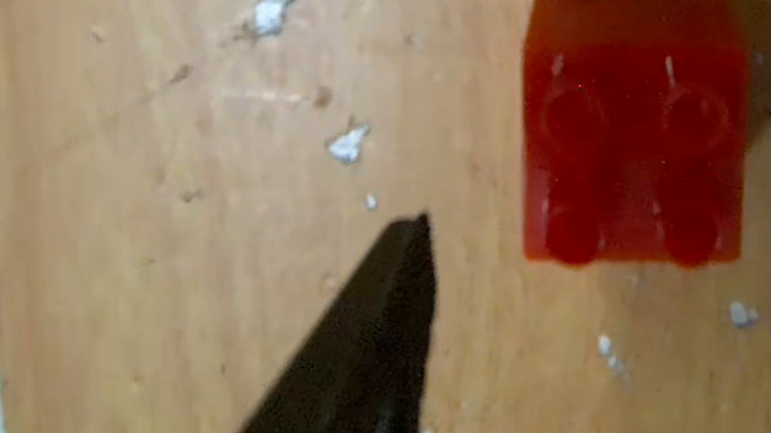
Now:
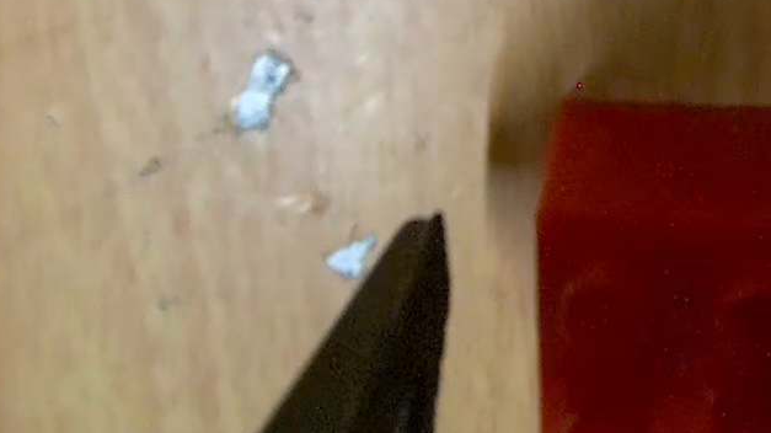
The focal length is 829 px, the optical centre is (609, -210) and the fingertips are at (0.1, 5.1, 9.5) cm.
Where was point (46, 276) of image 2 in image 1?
[85, 179]
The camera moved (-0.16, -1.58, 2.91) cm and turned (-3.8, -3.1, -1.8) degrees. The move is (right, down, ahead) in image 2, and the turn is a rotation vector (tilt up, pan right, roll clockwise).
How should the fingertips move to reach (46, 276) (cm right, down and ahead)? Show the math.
Match in image 1: (85, 179)
Lens distortion: small
With the camera's turn undone = (85, 179) rotated by (3.8, 3.1, 1.8) degrees = (148, 88)
Disparity in y = 88 - 276 = -188 px
Pixels from centre = 88 - (-210) = 298 px
Depth = (focal length × move down - pixels from centre × move ahead) / disparity = (829 × (-1.58) - 298 × 2.91) / (-188) = (-1309.82 - 867.18) / (-188) = -2177 / (-188) = 11.6 cm
Right of the camera ≈ -7.9 cm
Down from the camera ≈ 6.4 cm
From the fingertips = (right, down, depth) - fingertips = (-7.9, 6.4, 11.6) - (0.1, 5.1, 9.5) = (-8.0, 1.3, 2.1) cm
Between the fingers? no
